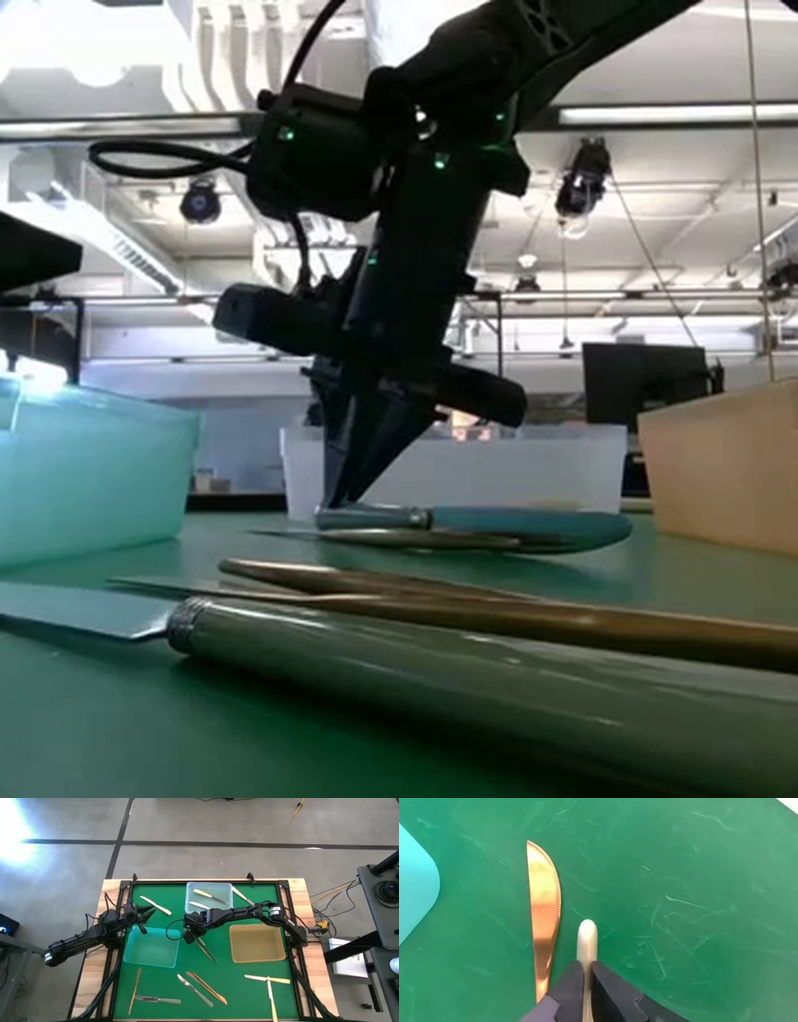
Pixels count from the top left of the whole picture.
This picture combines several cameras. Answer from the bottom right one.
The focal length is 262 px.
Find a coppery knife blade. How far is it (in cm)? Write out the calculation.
Pixel: (544, 909)
Opposite edges: (531, 921), (559, 919)
Span in pixels = sqrt((559 - 531)^2 + (921 - 919)^2) = 28 px
Physical span ≈ 1.0 cm
Depth = focal length * physical span / span in pixels = 262 * 1.0 / 28 = 9.4 cm
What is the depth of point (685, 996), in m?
0.092
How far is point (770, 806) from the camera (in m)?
0.084
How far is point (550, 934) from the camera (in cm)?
9.6
